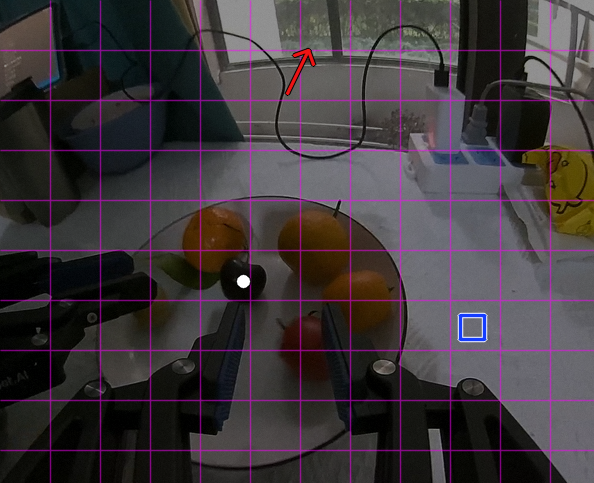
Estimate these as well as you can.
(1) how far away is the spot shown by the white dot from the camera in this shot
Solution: 167 mm
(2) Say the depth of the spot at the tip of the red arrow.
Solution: 1530 mm
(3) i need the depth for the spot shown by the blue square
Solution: 153 mm
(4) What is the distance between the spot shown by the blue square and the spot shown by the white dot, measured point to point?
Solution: 140 mm
